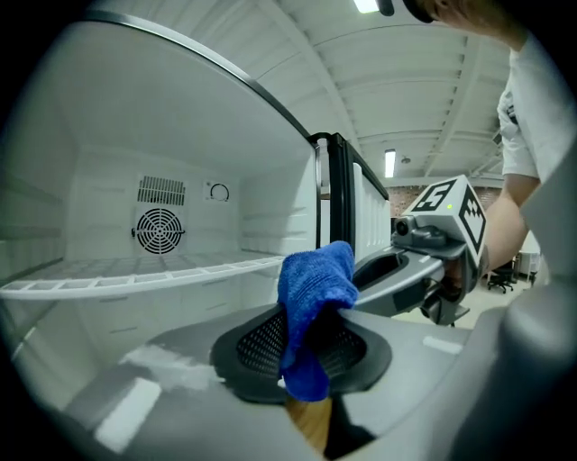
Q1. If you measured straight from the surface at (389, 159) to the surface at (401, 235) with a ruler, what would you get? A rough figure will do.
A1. About 294 cm.

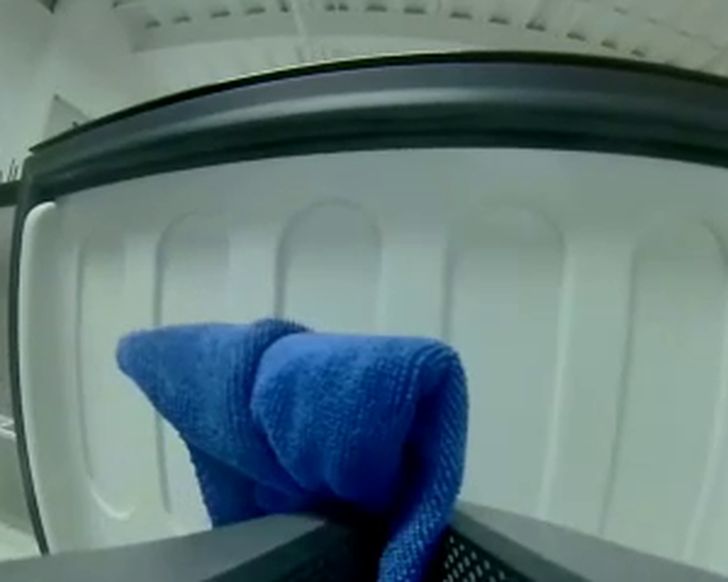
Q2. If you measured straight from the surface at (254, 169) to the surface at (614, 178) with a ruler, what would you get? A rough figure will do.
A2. About 13 cm.

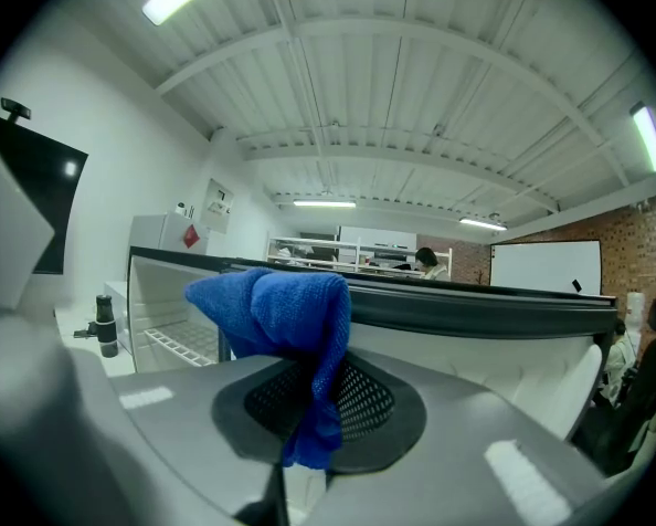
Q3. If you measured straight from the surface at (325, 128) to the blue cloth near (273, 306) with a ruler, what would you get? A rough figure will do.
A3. About 233 cm.

